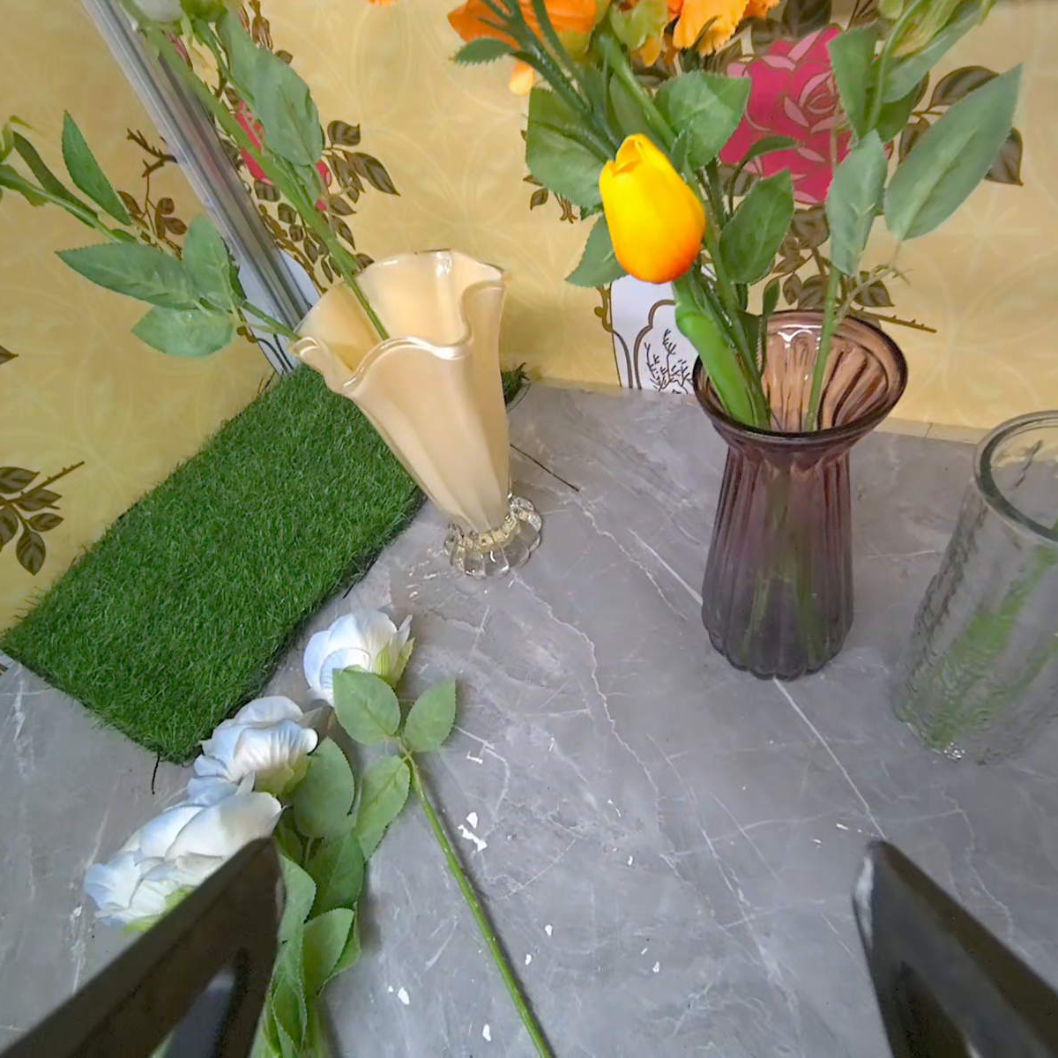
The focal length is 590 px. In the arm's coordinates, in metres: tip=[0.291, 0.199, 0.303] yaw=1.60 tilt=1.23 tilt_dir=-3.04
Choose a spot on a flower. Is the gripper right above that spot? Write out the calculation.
Flower: at (654, 211)
Spot straight below the gripper: (670, 1053)
Gap right in the image: about 0.035 m, after correcting for the viewing angle (in raw pixels, the point is left of the landing spot)
Gap up in the image: about 0.183 m
Image right, in the arm's axes = (cos(yaw), sin(yaw)) = (cos(1.60), sin(1.60)) = (-0.029, 1.000)
Image up, in the arm's axes = (-sin(yaw), cos(yaw)) = (-1.000, -0.029)
Move = gap right * image right + gap up * image up = 0.035 * (-0.029, 1.000) + 0.183 * (-1.000, -0.029) = (-0.184, 0.030) m
Goal = tip + move = (0.291, 0.199) + (-0.184, 0.030) = (0.107, 0.229) m
Length of the move = sqrt((-0.184)^2 + 0.030^2) = 0.186 m
Lined up (within 0.02 m)? 0.186 >= 0.02, so no
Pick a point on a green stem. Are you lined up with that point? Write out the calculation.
Green stem: at (454, 865)
Spot straight below the gripper: (670, 1053)
Gap right in the image: about -0.123 m
Gap up in the image: about 0.085 m
Image right, in the arm's axes = (cos(yaw), sin(yaw)) = (cos(1.60), sin(1.60)) = (-0.029, 1.000)
Image up, in the arm's axes = (-sin(yaw), cos(yaw)) = (-1.000, -0.029)
Move = gap right * image right + gap up * image up = -0.123 * (-0.029, 1.000) + 0.085 * (-1.000, -0.029) = (-0.081, -0.125) m
Goal = tip + move = (0.291, 0.199) + (-0.081, -0.125) = (0.210, 0.074) m
Length of the move = sqrt((-0.081)^2 + (-0.125)^2) = 0.149 m
Lined up (within 0.02 m)? 0.149 >= 0.02, so no
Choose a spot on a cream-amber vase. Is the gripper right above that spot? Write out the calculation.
Cream-amber vase: at (425, 383)
Spot straight below the gripper: (670, 1053)
Gap right in the image: about -0.103 m
Gap up in the image: about 0.282 m
Image right, in the arm's axes = (cos(yaw), sin(yaw)) = (cos(1.60), sin(1.60)) = (-0.029, 1.000)
Image up, in the arm's axes = (-sin(yaw), cos(yaw)) = (-1.000, -0.029)
Move = gap right * image right + gap up * image up = -0.103 * (-0.029, 1.000) + 0.282 * (-1.000, -0.029) = (-0.279, -0.111) m
Goal = tip + move = (0.291, 0.199) + (-0.279, -0.111) = (0.012, 0.088) m
Length of the move = sqrt((-0.279)^2 + (-0.111)^2) = 0.300 m
Lined up (within 0.02 m)? 0.300 >= 0.02, so no
